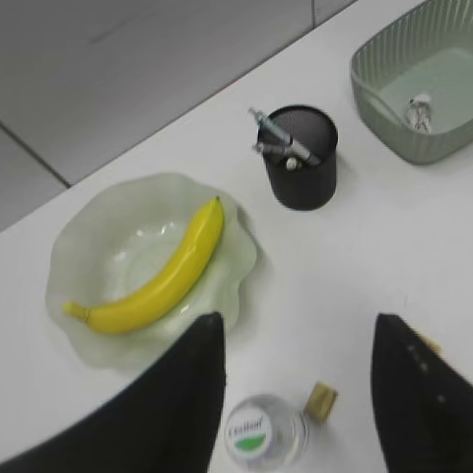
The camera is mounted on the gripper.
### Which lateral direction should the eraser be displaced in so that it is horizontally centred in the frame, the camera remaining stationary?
left

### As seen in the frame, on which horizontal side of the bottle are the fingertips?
right

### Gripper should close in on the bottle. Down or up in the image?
down

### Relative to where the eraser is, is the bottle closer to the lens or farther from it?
closer

